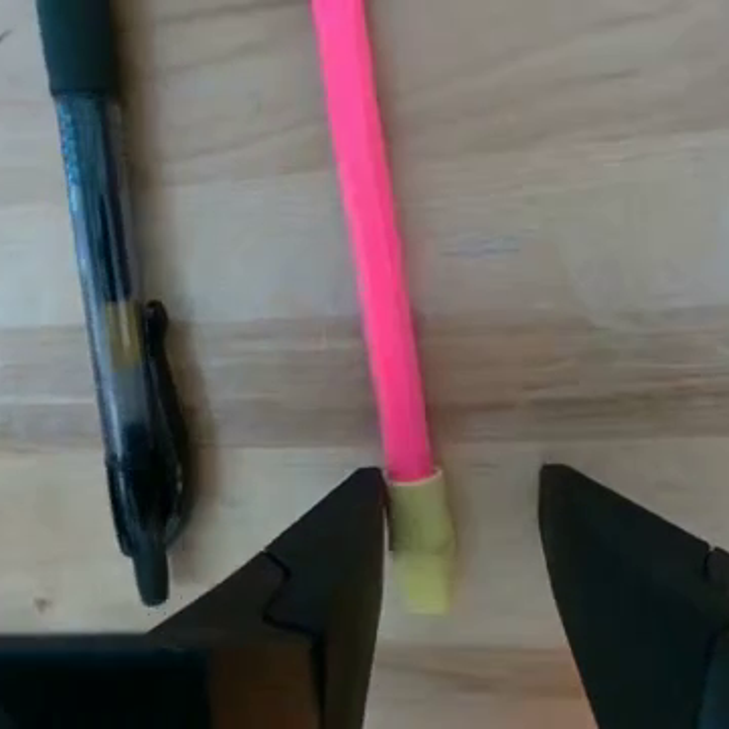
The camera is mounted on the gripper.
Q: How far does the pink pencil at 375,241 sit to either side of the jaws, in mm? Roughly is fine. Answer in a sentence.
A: I need to move sideways to line up with the pink pencil at 375,241, and the move is 13 mm to the left.
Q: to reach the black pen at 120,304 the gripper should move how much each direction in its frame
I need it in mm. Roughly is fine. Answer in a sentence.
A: The end effector reaches the black pen at 120,304 with its fingertips after moving 50 mm to the left, 32 mm up and 5 mm back.
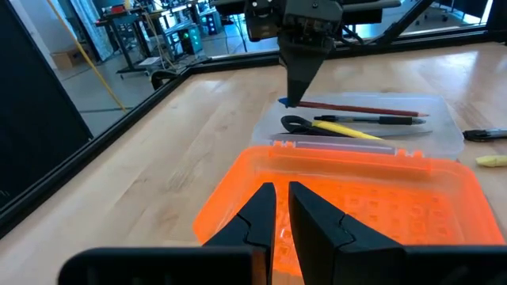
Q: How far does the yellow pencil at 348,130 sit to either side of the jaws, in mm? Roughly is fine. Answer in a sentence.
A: I need to move sideways to line up with the yellow pencil at 348,130, and the move is 102 mm to the right.
